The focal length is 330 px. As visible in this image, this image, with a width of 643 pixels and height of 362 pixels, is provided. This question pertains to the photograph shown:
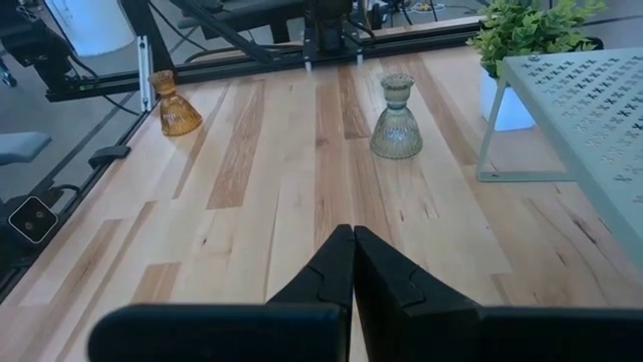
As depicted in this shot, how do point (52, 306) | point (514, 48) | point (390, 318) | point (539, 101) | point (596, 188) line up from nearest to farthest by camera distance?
1. point (390, 318)
2. point (596, 188)
3. point (539, 101)
4. point (52, 306)
5. point (514, 48)

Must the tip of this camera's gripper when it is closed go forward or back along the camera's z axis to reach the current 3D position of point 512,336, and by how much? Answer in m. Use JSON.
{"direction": "back", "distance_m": 0.075}

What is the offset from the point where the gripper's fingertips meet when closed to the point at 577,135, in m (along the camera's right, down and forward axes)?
(0.144, -0.047, 0.087)

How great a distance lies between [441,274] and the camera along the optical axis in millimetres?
288

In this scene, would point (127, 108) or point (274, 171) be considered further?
point (127, 108)

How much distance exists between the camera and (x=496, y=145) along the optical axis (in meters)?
0.41

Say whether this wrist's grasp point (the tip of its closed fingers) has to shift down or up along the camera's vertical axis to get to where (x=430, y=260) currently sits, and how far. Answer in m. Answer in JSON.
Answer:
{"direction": "down", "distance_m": 0.053}

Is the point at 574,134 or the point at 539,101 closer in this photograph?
the point at 574,134

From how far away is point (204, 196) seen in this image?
410 mm

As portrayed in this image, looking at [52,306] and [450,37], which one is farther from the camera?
[450,37]

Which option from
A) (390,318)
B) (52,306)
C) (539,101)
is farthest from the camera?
(52,306)

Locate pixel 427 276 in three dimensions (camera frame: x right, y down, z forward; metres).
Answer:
(0.023, 0.020, 0.070)

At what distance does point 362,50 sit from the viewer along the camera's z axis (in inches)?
26.14

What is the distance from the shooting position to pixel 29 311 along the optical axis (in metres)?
0.31

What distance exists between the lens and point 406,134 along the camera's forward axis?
1.352ft

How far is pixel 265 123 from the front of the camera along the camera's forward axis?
1.736 ft

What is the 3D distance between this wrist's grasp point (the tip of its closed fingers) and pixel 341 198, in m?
0.27

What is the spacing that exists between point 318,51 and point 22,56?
607 millimetres

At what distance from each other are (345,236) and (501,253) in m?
0.26

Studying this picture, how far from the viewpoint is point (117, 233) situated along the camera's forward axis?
1.248ft

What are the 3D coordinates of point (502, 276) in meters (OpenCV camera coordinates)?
(0.156, 0.080, 0.279)

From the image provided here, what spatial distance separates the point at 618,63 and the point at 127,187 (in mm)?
545

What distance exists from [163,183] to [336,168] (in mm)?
237

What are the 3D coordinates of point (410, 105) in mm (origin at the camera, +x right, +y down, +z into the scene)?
(140, -122, 514)

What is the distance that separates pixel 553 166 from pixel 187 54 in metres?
0.75

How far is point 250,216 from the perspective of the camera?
37.3 cm

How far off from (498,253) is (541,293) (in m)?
0.04
